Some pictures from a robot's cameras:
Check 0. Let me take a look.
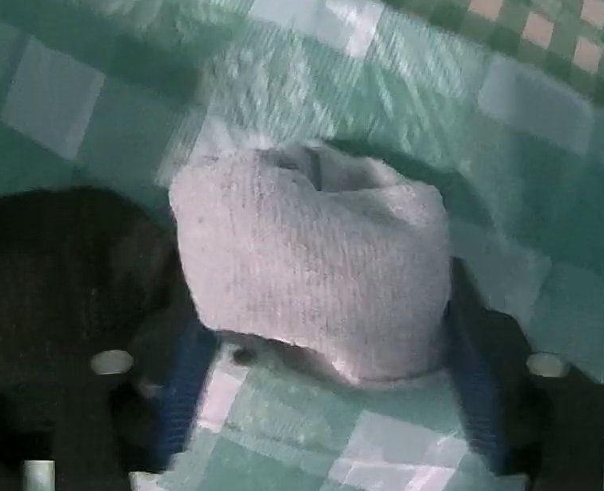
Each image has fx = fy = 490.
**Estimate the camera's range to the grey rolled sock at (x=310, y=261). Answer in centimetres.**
8.4cm

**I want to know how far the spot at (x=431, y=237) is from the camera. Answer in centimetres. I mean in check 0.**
9.2cm

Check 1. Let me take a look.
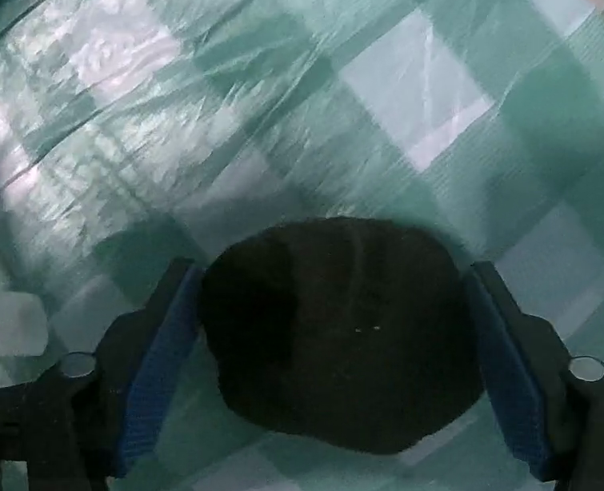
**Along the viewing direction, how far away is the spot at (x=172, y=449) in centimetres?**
14.5cm

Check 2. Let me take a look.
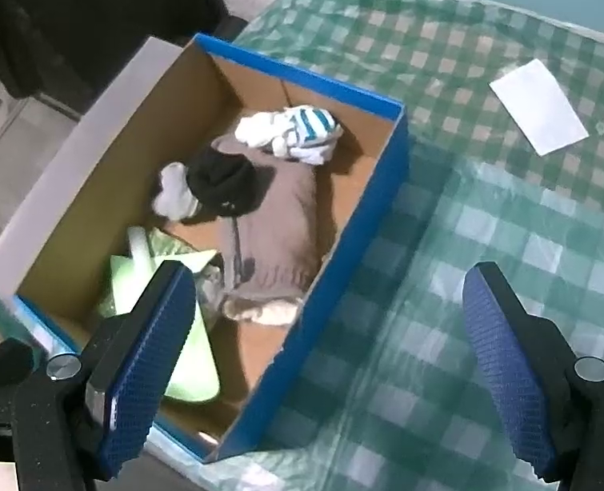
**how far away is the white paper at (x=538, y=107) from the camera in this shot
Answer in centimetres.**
79.2cm

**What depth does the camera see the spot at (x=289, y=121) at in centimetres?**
42.4cm

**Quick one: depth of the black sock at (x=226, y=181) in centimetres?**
42.4cm

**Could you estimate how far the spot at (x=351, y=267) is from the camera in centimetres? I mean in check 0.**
8.4cm

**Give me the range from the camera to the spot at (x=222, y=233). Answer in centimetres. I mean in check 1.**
13.4cm

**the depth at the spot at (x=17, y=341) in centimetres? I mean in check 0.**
9.8cm

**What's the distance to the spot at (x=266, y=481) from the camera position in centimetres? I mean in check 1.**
14.5cm

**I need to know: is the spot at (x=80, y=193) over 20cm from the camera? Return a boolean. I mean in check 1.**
false

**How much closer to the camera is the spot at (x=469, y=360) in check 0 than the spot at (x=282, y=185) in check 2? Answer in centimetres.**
35.4cm

